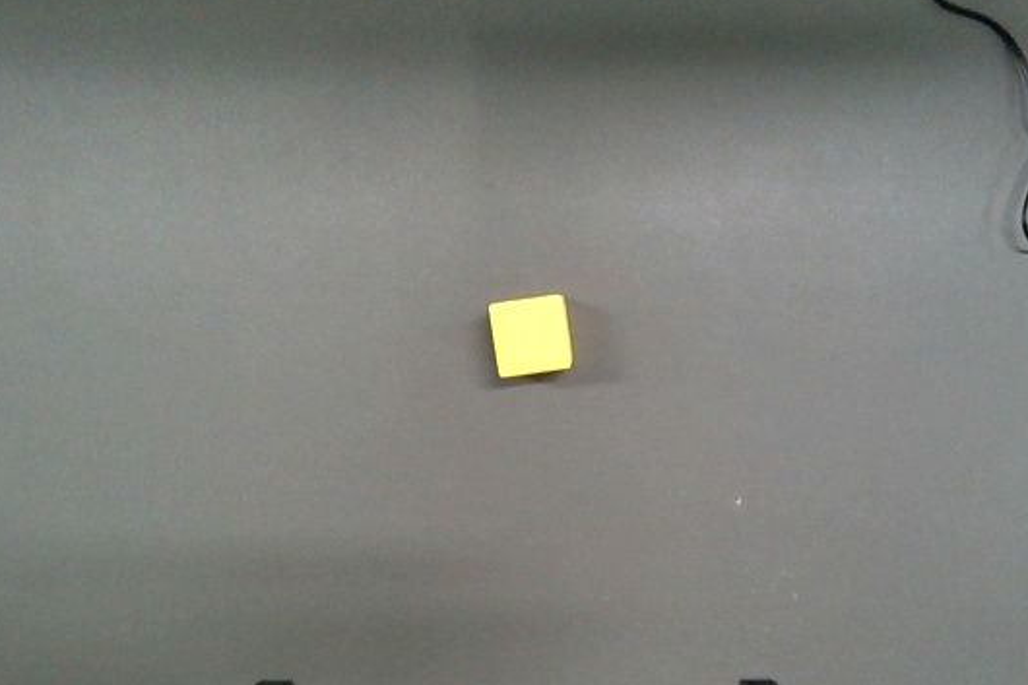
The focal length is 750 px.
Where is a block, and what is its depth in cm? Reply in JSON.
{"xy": [532, 336], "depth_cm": 50.3}
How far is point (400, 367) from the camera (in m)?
0.555
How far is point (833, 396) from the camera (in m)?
0.546
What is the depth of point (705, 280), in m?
0.537
